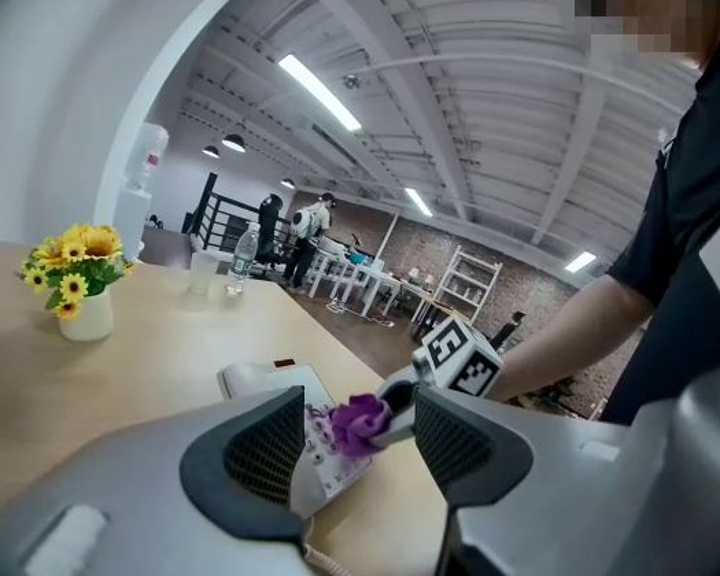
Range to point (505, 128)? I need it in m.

1.766

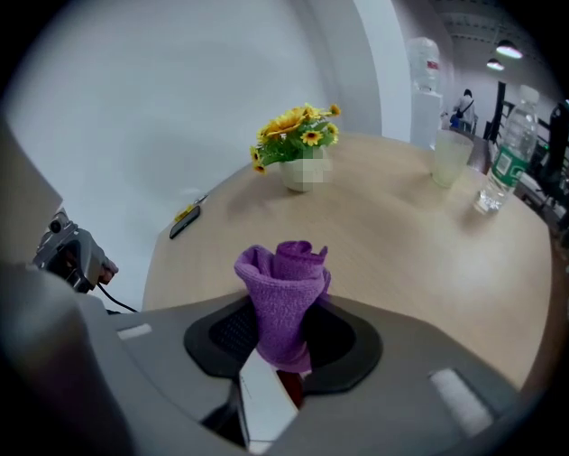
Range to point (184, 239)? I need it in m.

0.414

